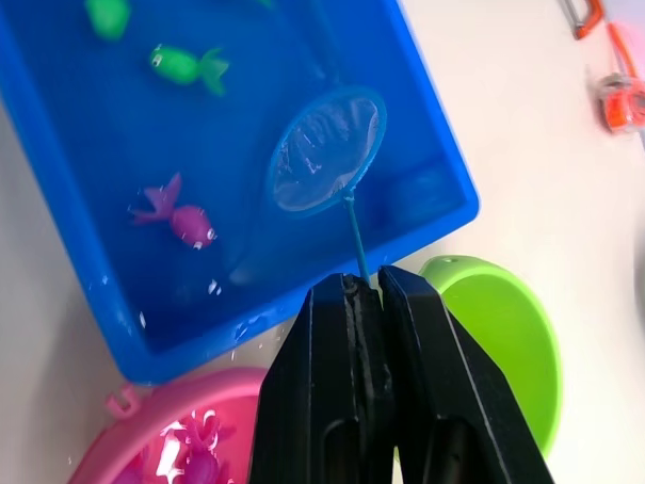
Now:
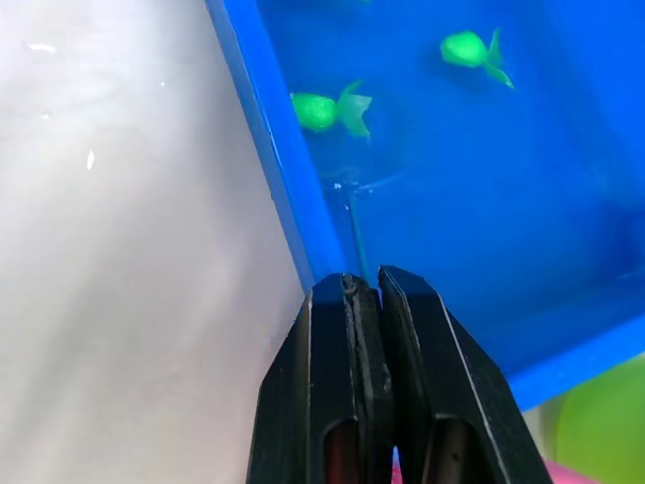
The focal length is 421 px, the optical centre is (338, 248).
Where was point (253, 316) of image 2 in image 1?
[20, 321]
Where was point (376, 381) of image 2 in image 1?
on the gripper
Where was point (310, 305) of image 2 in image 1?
on the gripper
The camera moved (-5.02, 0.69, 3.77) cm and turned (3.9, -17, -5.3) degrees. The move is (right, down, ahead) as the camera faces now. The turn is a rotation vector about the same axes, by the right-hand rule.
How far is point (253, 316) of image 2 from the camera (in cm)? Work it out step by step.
Same point in image 1: (20, 321)
Lens distortion: small
With the camera's turn undone = (20, 321) rotated by (-3.9, 17, 5.3) degrees = (176, 317)
Parallax in x = 176 - 253 = -77 px
Pixels from centre = 176 - 338 = -162 px
Depth = (focal length * move right - pixels from centre * move ahead) / parallax = (421 * (-5.02) - (-162) * 3.77) / (-77) = (-2113.42 - (-610.74)) / (-77) = -1502.68 / (-77) = 19.5 cm
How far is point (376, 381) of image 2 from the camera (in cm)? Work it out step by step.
Same point in image 1: it moves with the camera, so can't triangulate
Depth ≈ 6.2 cm
